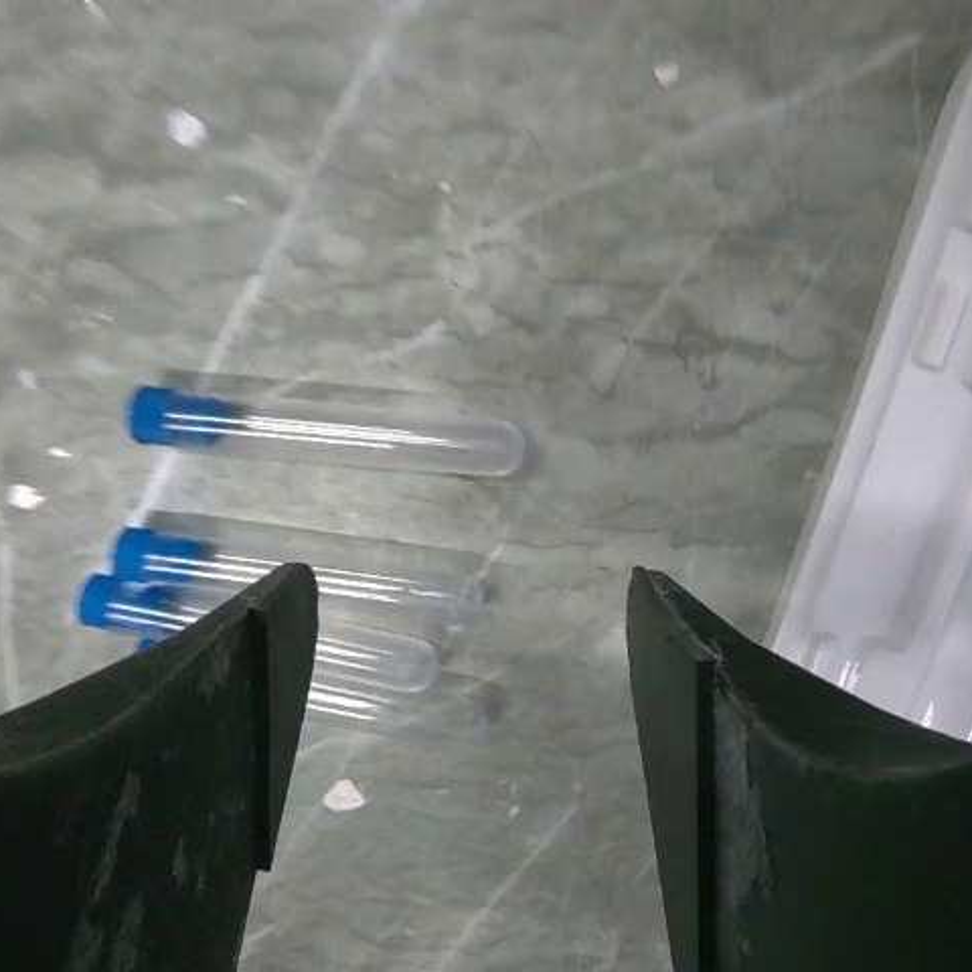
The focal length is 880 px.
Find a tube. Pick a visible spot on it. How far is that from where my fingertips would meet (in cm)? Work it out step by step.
Where the fingertips would meet: at (471, 592), depth ≈ 14.9 cm
Tube: at (284, 430), depth ≈ 19.6 cm
Ahead = object depth - fingertip depth = 19.6 - 14.9 = 4.7 cm
Right of the fingertips ≈ -4.4 cm
Down from the fingertips ≈ -3.0 cm
Straight-line distance = √(ahead² + right² + down²) = √(4.7² + (-4.4)² + (-3.0)²) = 7.1 cm
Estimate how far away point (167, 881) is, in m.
0.09
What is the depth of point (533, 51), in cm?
16.9
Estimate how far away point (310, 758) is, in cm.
21.9
